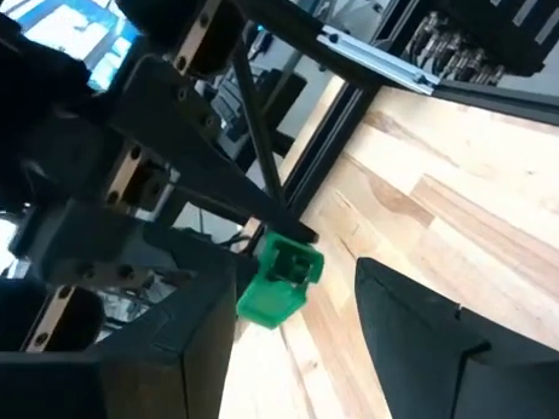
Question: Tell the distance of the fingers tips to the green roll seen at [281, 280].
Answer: I estimate 1.9 cm.

